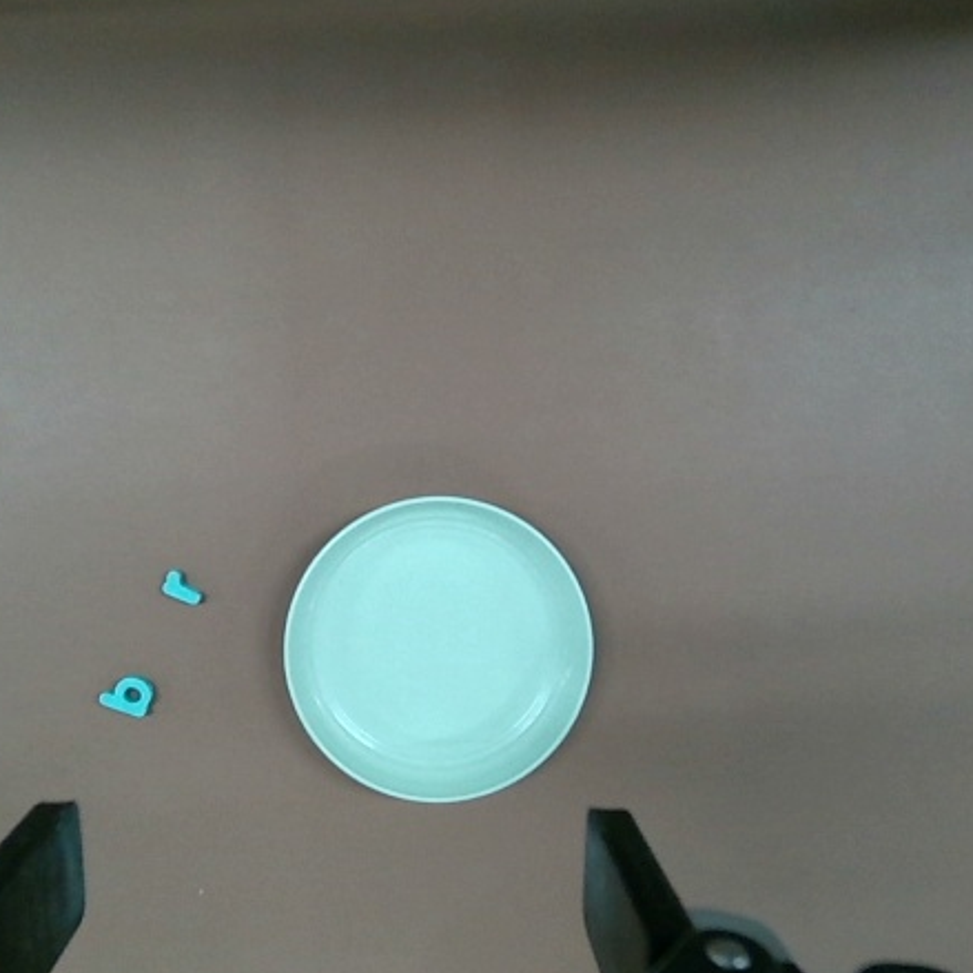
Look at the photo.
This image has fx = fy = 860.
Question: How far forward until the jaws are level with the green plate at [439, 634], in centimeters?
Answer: 40.2 cm.

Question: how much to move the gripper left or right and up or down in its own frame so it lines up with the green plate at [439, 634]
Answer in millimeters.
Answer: Right: 43 mm, down: 67 mm.

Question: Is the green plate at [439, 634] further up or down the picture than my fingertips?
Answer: Up.

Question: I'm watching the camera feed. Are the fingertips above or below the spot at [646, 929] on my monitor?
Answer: Above.

